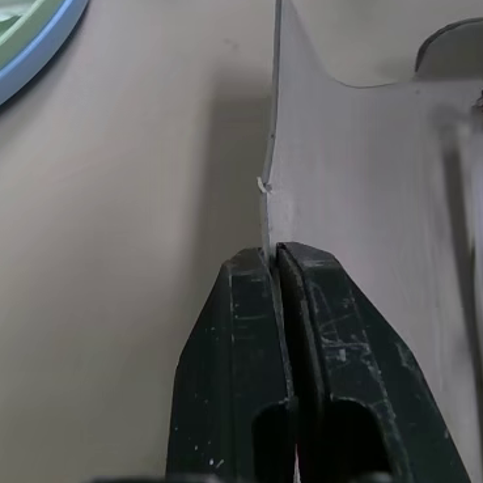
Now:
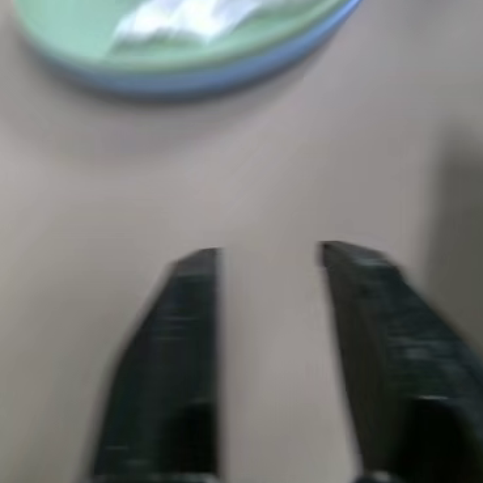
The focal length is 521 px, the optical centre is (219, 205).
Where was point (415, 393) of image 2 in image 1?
on the gripper
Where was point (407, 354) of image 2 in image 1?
on the gripper
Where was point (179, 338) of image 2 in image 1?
on the gripper
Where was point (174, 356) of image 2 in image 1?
on the gripper
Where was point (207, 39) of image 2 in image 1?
out of view
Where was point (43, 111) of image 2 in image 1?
out of view
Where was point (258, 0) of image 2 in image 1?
out of view
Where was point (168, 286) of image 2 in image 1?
on the gripper
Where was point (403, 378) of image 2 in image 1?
on the gripper
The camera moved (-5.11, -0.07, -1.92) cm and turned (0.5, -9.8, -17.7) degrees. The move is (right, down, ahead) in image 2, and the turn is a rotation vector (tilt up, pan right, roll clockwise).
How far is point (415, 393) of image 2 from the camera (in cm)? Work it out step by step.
Match in image 1: it moves with the camera, so can't triangulate
Depth by eye ≈ 6.2 cm
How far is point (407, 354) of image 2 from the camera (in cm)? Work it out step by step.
Match in image 1: it moves with the camera, so can't triangulate
Depth by eye ≈ 6.6 cm
